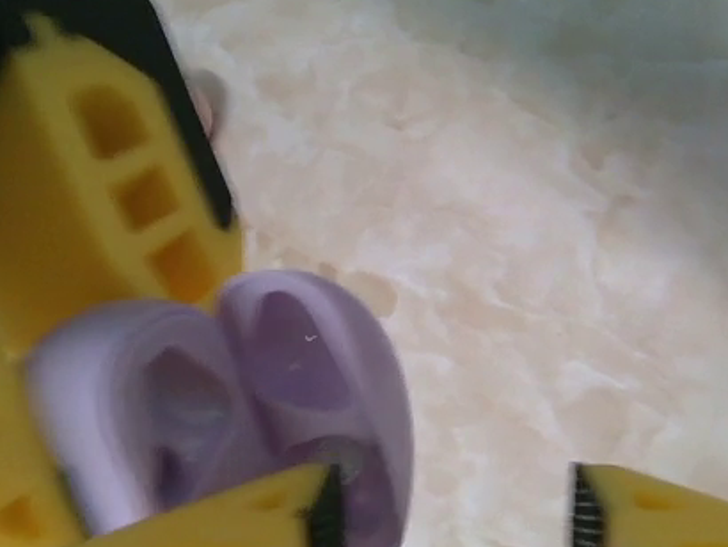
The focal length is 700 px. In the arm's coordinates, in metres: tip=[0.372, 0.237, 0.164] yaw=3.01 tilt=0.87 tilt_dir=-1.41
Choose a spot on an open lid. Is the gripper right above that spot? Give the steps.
Open lid: at (322, 400)
Where the gripper would land: (608, 505)
Error right in the image ≈ -0.017 m
Error up in the image ≈ 0.013 m
Image right, in the arm's axes = (cos(yaw), sin(yaw)) = (cos(3.01), sin(3.01)) = (-0.991, 0.131)
Image up, in the arm's axes = (-sin(yaw), cos(yaw)) = (-0.131, -0.991)
Move = error right * image right + error up * image up = -0.017 * (-0.991, 0.131) + 0.013 * (-0.131, -0.991) = (0.015, -0.015) m
Goal = tip + move = (0.372, 0.237) + (0.015, -0.015) = (0.387, 0.222) m
Length of the move = sqrt(0.015^2 + (-0.015)^2) = 0.021 m
Lined up (within 0.02 m)? 0.021 >= 0.02, so no
